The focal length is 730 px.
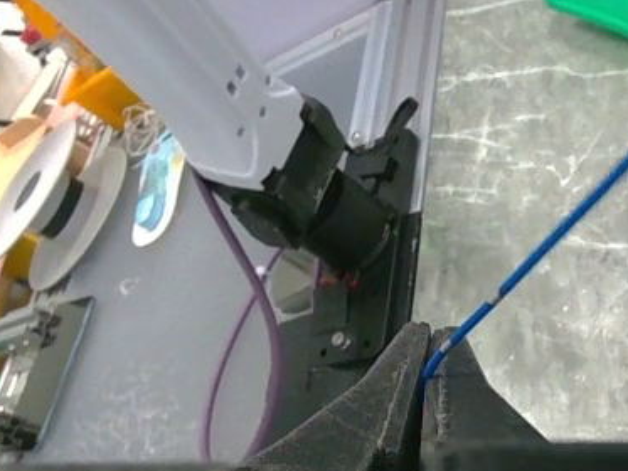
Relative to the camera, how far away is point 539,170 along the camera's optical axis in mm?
489

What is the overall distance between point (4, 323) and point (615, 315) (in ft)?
2.404

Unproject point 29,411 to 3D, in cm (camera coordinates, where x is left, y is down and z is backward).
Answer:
(28.3, 18.0, -80.8)

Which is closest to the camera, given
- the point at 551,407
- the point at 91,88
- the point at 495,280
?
the point at 551,407

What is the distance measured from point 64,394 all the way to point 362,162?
1.315ft

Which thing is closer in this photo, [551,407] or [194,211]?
[551,407]

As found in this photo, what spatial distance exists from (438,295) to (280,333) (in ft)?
0.486

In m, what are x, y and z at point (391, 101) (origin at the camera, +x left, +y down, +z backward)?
(-0.069, -0.117, -0.643)

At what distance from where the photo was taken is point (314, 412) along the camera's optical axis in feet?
1.713

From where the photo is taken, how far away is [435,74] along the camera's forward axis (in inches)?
24.64

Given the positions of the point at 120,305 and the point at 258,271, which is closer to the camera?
the point at 258,271

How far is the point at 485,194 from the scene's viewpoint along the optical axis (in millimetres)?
514

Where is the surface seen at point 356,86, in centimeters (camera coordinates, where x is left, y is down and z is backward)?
(-4.2, -14.0, -69.7)

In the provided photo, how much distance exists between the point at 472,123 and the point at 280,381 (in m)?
0.246

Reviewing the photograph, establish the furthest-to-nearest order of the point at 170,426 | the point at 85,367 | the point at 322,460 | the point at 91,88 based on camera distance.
1. the point at 91,88
2. the point at 85,367
3. the point at 170,426
4. the point at 322,460

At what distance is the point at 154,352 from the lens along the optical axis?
2.323ft

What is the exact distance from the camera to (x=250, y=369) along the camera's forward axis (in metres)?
0.596

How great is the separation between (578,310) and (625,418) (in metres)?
0.074

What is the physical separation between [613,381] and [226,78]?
26.4 cm

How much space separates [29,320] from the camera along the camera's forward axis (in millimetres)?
878

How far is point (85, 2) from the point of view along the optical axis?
0.336m

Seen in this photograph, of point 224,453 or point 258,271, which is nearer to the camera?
point 224,453

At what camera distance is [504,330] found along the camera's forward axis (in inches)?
17.51
